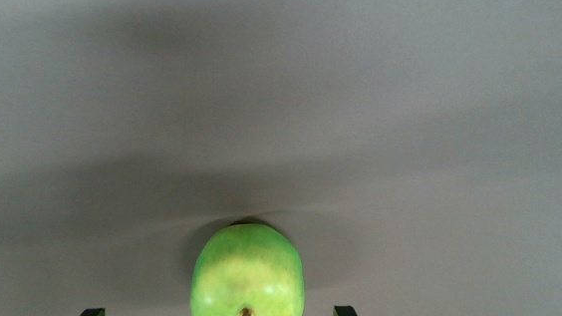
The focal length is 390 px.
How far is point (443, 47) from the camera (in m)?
0.218
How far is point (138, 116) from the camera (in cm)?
24.1
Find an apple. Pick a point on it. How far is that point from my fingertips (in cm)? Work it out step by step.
Where the fingertips would meet: at (220, 314), depth: about 16.4 cm
Apple: at (248, 286), depth: about 23.4 cm
Ahead = object depth - fingertip depth = 23.4 - 16.4 = 7.0 cm
Right of the fingertips: about 1.3 cm
Down from the fingertips: about 0.9 cm
Distance = sqrt(ahead^2 + right^2 + down^2) = sqrt(7.0^2 + 1.3^2 + 0.9^2) = 7.2 cm
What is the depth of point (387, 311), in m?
0.329
